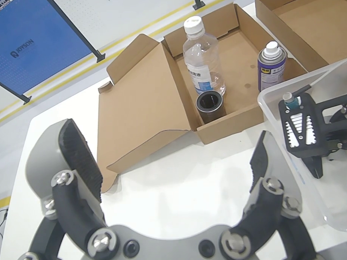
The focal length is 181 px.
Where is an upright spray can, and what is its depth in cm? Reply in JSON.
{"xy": [270, 64], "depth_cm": 29.5}
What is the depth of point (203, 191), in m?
0.327
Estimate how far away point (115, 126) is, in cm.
46.8
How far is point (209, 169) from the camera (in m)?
0.342
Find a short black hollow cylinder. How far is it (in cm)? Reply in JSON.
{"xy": [211, 104], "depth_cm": 35.2}
